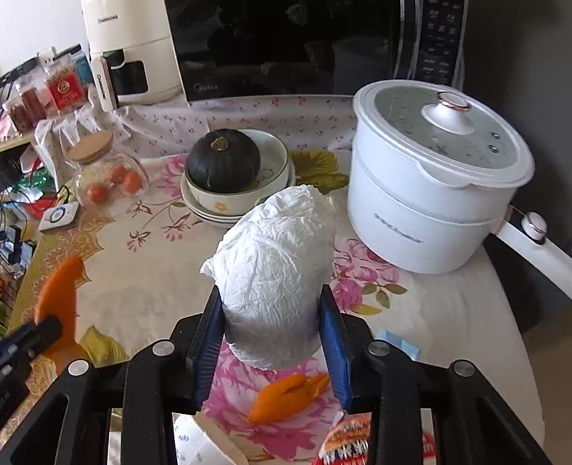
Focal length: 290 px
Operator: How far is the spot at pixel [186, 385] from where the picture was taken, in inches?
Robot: about 2.6 inches
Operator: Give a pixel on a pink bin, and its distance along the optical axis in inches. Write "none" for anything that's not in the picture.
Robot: none
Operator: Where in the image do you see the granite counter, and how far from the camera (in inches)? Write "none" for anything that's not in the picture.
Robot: none
